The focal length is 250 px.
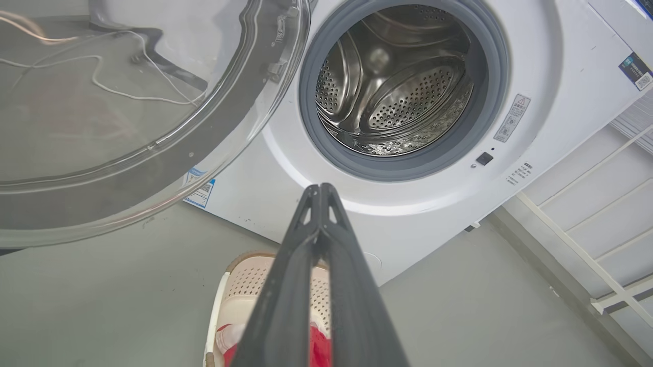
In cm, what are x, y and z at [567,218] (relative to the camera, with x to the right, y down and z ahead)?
(153.1, 26.8, 151.8)

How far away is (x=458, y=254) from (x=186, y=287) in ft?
3.596

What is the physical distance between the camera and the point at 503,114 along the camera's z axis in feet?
1.382

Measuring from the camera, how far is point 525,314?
105.4 cm

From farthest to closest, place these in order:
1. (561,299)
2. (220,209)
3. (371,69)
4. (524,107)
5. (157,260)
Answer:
(561,299) > (371,69) > (220,209) > (157,260) > (524,107)

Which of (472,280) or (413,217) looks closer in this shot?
(413,217)

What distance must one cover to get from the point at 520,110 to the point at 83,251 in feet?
2.713

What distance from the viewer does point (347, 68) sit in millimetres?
759

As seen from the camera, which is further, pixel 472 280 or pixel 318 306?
pixel 472 280

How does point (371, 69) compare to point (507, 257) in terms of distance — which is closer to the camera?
point (371, 69)

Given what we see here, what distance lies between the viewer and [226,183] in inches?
21.83

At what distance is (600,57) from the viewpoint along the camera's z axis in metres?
0.341

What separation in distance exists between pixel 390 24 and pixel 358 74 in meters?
0.156

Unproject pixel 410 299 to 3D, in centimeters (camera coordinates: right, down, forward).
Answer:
(27.5, 39.3, 79.6)

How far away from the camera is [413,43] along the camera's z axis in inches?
27.53

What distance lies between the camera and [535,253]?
1.508 m

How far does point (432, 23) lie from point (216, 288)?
0.820m

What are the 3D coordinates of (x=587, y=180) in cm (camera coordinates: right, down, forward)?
(157.6, 2.6, 143.3)

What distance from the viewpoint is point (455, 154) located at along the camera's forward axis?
47.7 centimetres

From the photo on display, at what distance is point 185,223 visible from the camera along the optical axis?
1.969 ft

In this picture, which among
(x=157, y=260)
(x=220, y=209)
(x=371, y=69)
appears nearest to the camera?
(x=157, y=260)

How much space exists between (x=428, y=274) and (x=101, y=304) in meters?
0.939

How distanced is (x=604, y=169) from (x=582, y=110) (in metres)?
1.563
